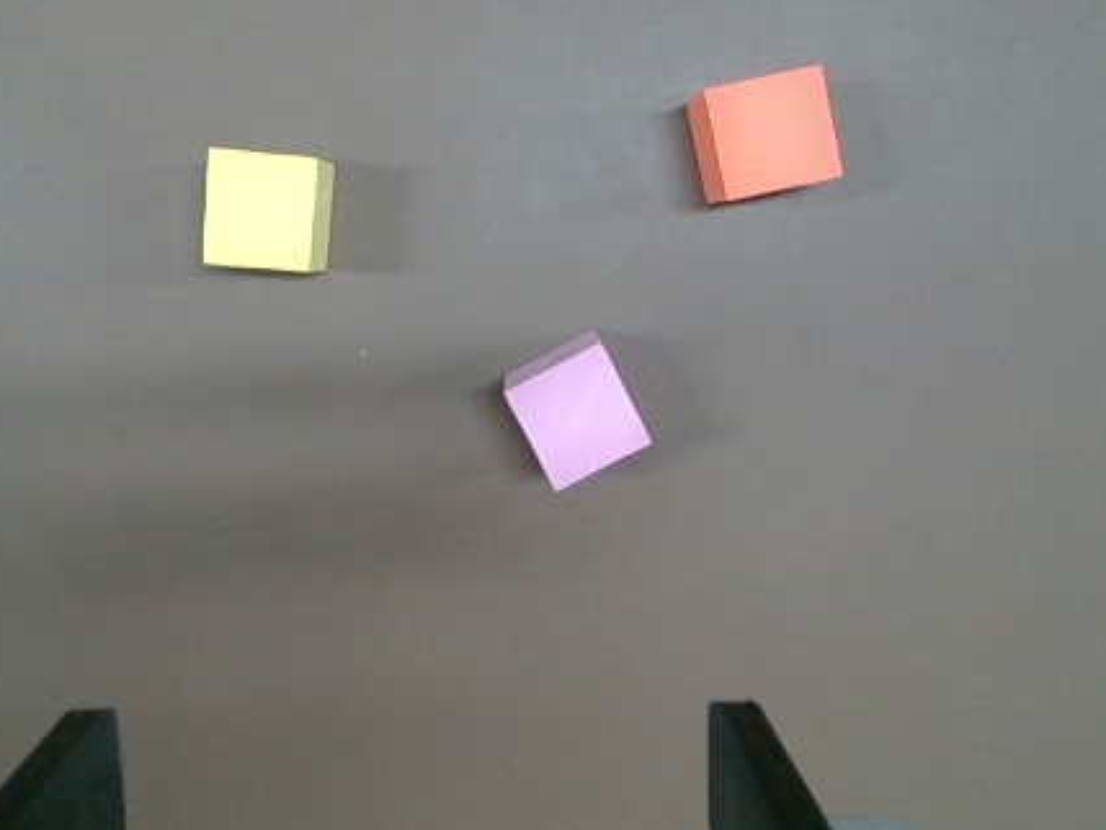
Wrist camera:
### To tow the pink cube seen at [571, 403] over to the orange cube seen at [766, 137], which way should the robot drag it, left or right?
right

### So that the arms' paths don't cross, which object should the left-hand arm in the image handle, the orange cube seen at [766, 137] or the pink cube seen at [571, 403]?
the pink cube

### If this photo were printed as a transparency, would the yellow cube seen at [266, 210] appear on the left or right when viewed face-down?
right

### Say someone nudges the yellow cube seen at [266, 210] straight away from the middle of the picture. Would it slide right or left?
left

